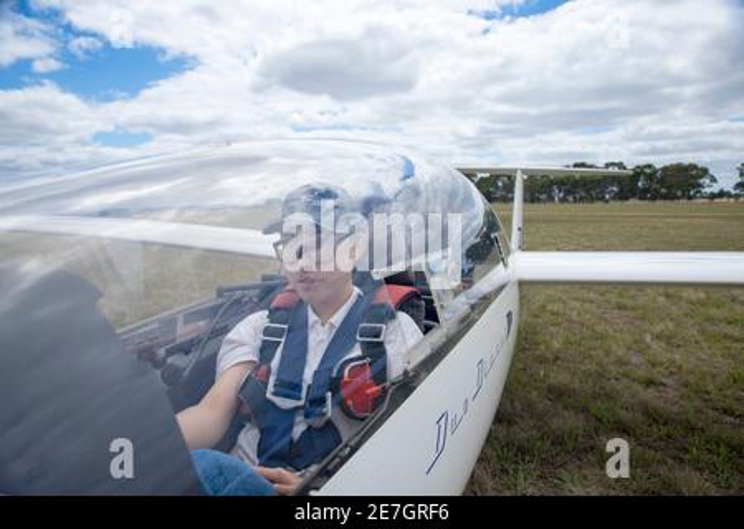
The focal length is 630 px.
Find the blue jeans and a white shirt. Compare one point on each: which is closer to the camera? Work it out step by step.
Blue jeans: at (228, 475), depth ≈ 110.3 cm
White shirt: at (316, 347), depth ≈ 138.1 cm
Comparison: 110.3 < 138.1
Closer: blue jeans
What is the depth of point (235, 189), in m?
1.45
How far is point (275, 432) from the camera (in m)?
1.27
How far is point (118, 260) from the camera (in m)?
1.20
